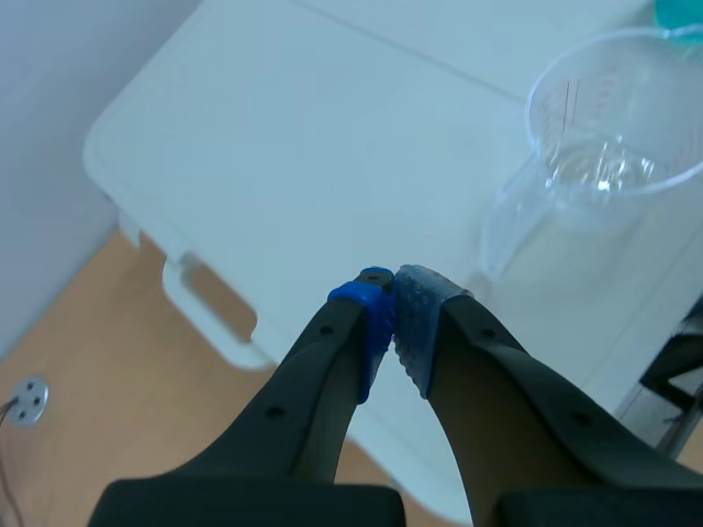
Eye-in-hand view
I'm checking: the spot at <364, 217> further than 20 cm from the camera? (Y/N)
Y.
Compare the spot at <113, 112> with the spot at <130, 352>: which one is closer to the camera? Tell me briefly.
The spot at <113, 112> is the nearer one.
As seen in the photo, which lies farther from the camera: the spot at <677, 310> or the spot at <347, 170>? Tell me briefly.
The farther one is the spot at <347, 170>.
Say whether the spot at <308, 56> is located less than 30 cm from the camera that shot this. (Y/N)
N.
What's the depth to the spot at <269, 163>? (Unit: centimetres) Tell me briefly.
That's 38.6 cm.
